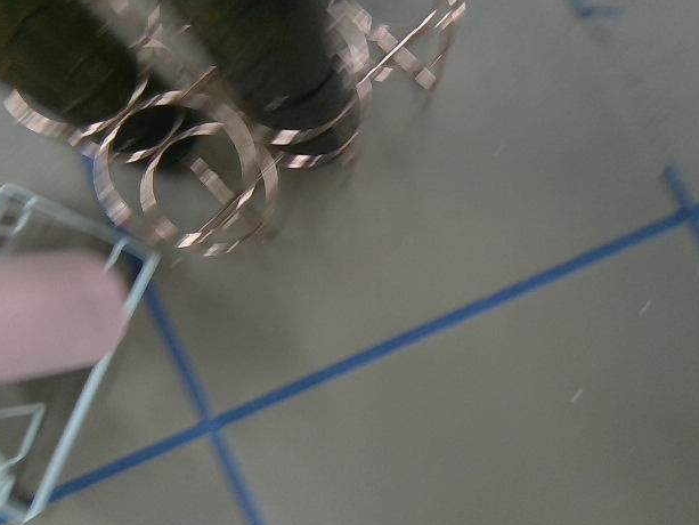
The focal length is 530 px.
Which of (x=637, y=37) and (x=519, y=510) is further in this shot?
(x=637, y=37)

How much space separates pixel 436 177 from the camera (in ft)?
1.35

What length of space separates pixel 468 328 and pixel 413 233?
8.3 cm

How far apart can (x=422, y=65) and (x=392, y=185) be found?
0.322ft

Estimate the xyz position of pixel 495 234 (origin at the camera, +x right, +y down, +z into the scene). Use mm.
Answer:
(112, -21, 405)

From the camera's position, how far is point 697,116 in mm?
408

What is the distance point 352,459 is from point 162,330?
0.17 m

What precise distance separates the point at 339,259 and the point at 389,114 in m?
0.12

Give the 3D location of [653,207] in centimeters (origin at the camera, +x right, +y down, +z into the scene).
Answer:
(23.2, -4.2, 40.2)

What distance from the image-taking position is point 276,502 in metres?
0.40

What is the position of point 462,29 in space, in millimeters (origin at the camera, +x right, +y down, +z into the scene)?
(89, -185, 420)

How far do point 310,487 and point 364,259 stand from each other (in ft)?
0.58

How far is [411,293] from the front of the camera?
0.40m

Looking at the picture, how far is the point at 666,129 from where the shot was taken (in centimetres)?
40.7

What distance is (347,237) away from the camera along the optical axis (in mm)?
408

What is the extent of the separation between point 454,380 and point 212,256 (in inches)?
8.12

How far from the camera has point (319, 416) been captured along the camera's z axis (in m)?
0.40

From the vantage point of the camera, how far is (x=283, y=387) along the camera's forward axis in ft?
1.31

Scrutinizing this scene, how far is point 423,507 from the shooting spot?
391 mm

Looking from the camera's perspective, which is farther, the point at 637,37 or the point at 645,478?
the point at 637,37
